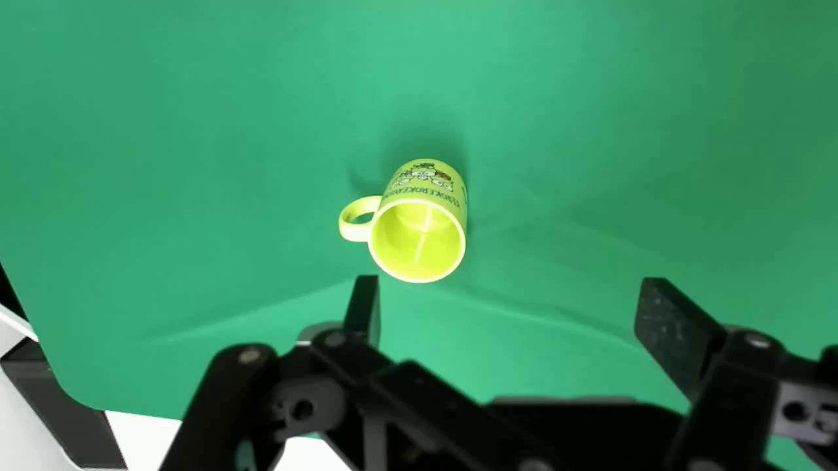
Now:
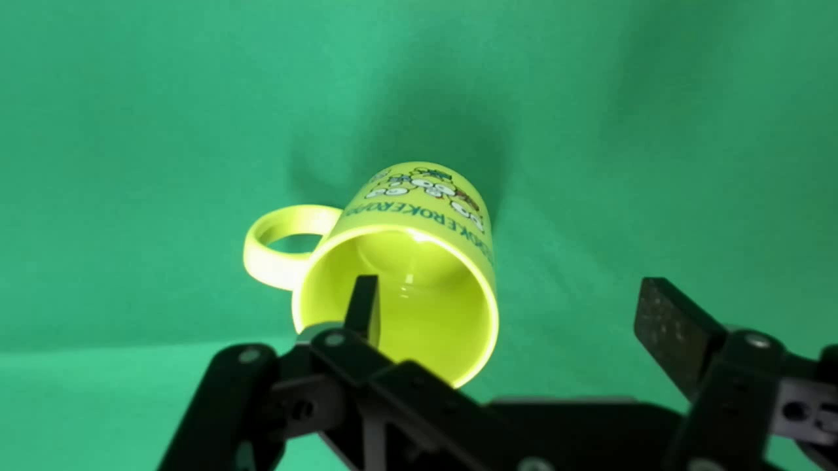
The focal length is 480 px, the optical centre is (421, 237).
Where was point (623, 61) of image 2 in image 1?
[508, 83]
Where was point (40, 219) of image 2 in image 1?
[225, 238]
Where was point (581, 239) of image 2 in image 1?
[517, 179]
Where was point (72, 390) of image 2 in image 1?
[259, 333]
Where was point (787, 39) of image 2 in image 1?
[589, 51]
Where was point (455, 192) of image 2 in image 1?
[436, 173]
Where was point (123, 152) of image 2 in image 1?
[262, 192]
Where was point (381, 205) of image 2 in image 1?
[398, 190]
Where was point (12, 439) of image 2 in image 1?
hidden
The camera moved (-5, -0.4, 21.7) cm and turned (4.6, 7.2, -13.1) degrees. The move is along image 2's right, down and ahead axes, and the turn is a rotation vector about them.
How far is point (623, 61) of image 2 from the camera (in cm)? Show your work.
Match in image 1: (508, 83)
Lens distortion: small
With the camera's turn undone = (508, 83) rotated by (-4.6, -7.2, 13.1) degrees = (473, 143)
Parallax in x = 473 − 623 = -150 px
Pixels from centre = 473 − 421 = 52 px
Depth = (focal length × move right − pixels from centre × move ahead) ÷ parallax = (480 × (-5) − 52 × 21.7) ÷ (-150) = (-2400 − 1128.4) ÷ (-150) = -3528.4 ÷ (-150) = 23.5 cm
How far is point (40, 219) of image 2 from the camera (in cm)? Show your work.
Match in image 1: (225, 238)
Lens distortion: small
With the camera's turn undone = (225, 238) rotated by (-4.6, -7.2, 13.1) degrees = (152, 223)
Parallax in x = 152 − 40 = 112 px
Pixels from centre = 152 − 421 = -269 px
Depth = (focal length × move right − pixels from centre × move ahead) ÷ parallax = (480 × (-5) − (-269) × 21.7) ÷ 112 = (-2400 − (-5837.3)) ÷ 112 = 3437.3 ÷ 112 = 30.7 cm
